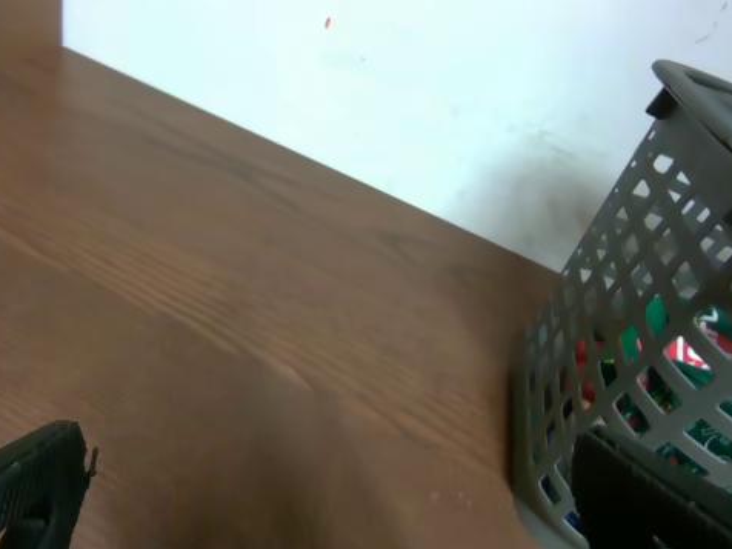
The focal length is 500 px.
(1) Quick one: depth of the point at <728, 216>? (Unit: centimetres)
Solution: It's 23.7 centimetres away.
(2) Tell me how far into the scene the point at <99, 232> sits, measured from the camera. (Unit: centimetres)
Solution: 43.1 centimetres.
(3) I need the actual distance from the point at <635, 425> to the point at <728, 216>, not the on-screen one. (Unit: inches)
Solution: I'd say 4.9 inches.
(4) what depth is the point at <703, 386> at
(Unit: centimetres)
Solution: It's roughly 24.3 centimetres from the lens.
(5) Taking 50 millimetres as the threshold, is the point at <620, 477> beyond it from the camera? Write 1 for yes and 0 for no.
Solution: 1
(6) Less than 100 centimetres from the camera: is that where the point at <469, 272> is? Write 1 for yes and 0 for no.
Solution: 1
